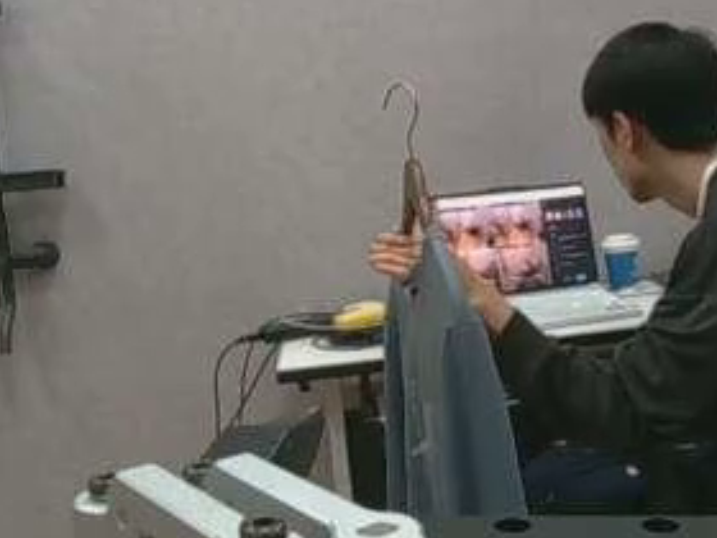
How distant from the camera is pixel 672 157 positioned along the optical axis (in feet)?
4.47

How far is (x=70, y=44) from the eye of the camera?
222.1 centimetres

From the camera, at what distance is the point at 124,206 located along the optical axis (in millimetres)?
2262

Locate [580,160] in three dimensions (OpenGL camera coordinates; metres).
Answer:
(0.513, 0.251, -2.272)

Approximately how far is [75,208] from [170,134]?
0.25 meters

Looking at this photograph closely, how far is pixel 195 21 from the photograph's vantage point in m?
2.22

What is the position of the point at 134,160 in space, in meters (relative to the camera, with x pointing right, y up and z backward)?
(-0.472, 0.238, -2.252)

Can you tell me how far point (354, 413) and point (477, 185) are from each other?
58.5 centimetres

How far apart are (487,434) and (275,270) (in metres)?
1.43

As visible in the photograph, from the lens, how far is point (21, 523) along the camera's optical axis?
2.33m

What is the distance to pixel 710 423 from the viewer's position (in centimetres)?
121.9

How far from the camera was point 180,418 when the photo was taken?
7.604 feet

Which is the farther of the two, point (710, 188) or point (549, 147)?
point (549, 147)

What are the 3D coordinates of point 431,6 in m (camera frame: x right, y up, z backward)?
(0.166, 0.590, -2.228)

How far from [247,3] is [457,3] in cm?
46.1

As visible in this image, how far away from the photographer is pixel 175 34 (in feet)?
7.29

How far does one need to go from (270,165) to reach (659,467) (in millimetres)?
1254

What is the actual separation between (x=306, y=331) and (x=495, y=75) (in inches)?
28.70

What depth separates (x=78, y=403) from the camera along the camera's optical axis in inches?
90.87
